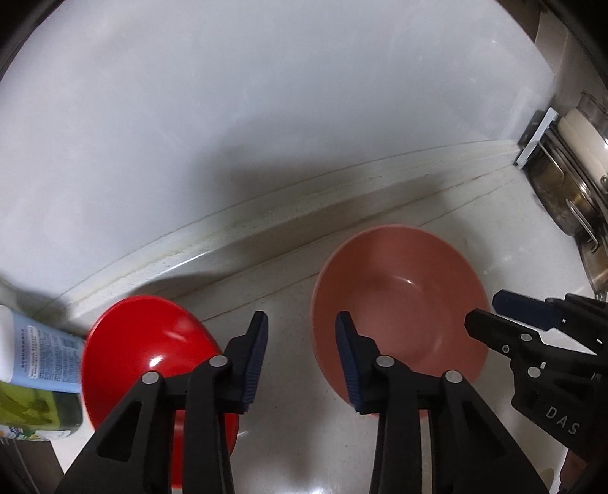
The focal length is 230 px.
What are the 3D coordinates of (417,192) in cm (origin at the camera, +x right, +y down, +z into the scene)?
(11.5, -6.6, 20.4)

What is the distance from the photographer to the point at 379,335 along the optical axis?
14.9 cm

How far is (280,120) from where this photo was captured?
103 mm

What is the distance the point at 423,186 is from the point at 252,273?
18.1cm

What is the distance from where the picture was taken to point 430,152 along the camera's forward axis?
17.7 cm

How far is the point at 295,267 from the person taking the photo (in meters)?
0.186

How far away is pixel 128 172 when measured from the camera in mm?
83

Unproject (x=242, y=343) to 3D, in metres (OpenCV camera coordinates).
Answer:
(-0.024, 0.034, 0.087)

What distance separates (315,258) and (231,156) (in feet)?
0.353

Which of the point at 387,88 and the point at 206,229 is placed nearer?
the point at 387,88

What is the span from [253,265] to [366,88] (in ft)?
0.489

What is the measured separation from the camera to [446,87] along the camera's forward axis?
0.113m

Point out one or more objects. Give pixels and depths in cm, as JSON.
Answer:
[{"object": "white counter", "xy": [289, 426], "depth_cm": 13.2}, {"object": "red bowl", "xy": [152, 365], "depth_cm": 12.7}]

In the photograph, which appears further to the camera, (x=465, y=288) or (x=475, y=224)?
(x=475, y=224)

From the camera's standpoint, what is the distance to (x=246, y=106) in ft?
0.289

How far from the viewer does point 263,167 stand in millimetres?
125

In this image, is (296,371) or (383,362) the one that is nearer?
(383,362)

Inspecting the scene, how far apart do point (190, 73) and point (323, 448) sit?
0.729 feet
